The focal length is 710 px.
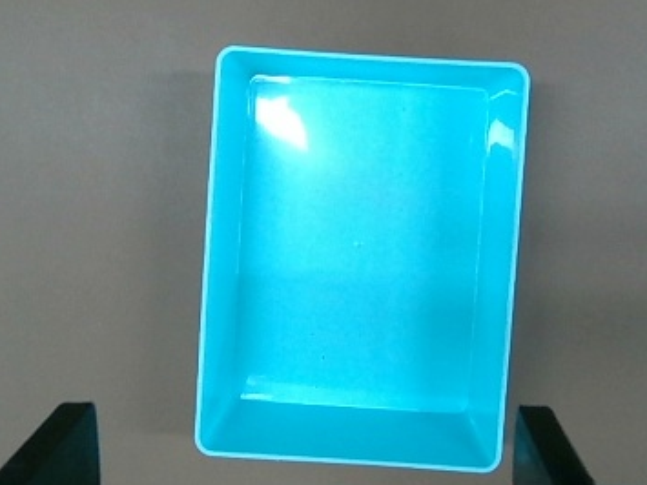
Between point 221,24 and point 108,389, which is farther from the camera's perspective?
point 108,389

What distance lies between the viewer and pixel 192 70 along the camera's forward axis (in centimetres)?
63.3

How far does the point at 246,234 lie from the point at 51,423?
0.51 m

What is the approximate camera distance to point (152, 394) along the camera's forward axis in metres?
0.67

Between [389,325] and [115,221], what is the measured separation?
0.27 metres

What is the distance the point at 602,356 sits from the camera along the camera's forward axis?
2.141 ft

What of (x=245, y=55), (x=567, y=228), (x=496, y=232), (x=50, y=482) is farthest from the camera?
(x=567, y=228)

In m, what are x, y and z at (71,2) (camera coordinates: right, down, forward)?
(-0.228, -0.217, 0.629)

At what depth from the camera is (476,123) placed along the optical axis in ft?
2.07

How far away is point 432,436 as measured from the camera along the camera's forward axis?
2.021ft

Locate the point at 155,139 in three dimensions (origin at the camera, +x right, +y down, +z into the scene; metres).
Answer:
(-0.152, -0.094, 0.642)

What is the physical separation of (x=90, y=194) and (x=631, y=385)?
1.733 ft

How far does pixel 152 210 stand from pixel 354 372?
238mm

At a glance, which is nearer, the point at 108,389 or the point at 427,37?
the point at 427,37

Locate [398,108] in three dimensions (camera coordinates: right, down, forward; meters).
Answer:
(0.068, -0.122, 0.631)

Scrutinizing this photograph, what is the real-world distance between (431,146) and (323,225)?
12.1cm

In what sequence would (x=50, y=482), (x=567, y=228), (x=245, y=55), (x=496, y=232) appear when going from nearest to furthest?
(x=50, y=482) < (x=245, y=55) < (x=496, y=232) < (x=567, y=228)

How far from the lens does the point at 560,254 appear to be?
2.106ft

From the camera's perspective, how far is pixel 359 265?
0.65 metres

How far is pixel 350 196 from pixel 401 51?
5.45 inches

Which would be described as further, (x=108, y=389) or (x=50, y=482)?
(x=108, y=389)

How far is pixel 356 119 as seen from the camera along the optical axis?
634 mm

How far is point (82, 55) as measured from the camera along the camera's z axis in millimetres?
635
